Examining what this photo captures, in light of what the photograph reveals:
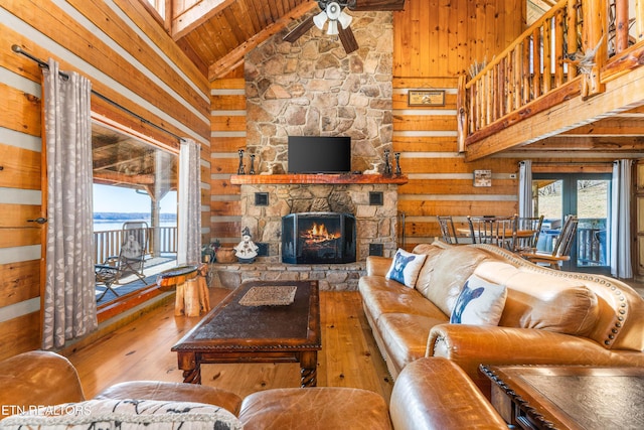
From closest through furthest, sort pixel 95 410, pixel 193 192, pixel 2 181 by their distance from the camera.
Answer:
pixel 95 410
pixel 2 181
pixel 193 192

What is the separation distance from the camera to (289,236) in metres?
4.77

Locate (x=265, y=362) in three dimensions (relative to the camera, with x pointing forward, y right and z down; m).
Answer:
(1.61, -0.30, 0.78)

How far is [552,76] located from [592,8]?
211 centimetres

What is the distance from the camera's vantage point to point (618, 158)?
17.1 feet

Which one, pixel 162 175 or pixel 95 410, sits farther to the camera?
pixel 162 175

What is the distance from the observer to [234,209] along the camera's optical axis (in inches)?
210

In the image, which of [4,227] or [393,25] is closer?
[4,227]

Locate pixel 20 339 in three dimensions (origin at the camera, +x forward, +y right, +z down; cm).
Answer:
(205, -204, 84)

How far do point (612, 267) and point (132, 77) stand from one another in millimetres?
7626

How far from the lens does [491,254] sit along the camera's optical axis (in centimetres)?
217

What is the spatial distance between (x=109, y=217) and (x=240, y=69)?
3240 mm

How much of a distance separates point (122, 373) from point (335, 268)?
287cm

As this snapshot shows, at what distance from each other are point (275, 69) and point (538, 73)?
374 centimetres

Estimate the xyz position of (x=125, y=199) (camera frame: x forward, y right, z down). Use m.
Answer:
(4.92, -3.20, -0.25)

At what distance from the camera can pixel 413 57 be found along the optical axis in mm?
5289

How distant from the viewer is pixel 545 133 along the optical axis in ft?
10.7

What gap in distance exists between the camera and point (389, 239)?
4879 mm

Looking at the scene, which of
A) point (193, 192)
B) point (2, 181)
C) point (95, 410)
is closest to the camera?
point (95, 410)

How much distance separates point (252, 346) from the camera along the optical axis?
158 centimetres

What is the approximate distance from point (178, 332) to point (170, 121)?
264 centimetres

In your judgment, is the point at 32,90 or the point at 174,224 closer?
the point at 32,90

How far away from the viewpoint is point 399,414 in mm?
896
